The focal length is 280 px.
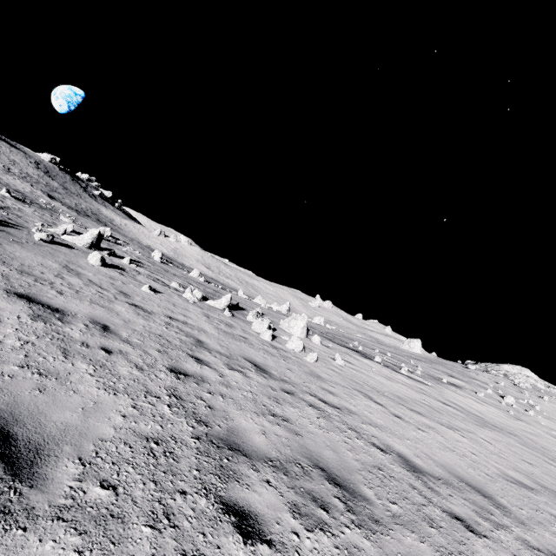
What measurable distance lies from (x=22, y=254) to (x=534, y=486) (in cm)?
1718

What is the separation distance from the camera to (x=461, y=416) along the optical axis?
12.2 m

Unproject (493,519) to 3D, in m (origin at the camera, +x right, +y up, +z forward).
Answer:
(3.99, -4.47, 5.16)

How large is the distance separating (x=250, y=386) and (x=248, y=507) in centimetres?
334

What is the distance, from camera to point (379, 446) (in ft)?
20.3

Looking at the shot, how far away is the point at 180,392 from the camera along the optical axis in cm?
496

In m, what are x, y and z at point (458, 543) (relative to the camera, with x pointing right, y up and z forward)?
(2.64, -3.88, 4.07)

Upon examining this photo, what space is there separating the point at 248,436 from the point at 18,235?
14098mm

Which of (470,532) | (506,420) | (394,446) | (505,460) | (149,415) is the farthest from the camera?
(506,420)

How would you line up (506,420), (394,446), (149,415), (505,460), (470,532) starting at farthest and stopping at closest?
(506,420)
(505,460)
(394,446)
(470,532)
(149,415)

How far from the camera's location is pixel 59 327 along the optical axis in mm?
5430

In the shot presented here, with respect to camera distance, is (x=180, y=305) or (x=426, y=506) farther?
(x=180, y=305)

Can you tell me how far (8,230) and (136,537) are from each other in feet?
50.2

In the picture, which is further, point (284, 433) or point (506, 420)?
point (506, 420)

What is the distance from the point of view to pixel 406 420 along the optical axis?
874 cm

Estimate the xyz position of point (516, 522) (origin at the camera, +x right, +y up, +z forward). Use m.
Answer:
(4.62, -4.74, 5.39)

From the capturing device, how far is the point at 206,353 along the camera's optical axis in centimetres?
745

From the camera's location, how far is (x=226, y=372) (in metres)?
6.71

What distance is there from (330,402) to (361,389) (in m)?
3.09

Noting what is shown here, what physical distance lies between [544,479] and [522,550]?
629 cm

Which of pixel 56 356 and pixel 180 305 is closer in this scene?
pixel 56 356

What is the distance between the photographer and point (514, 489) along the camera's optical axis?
697cm

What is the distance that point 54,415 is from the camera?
129 inches
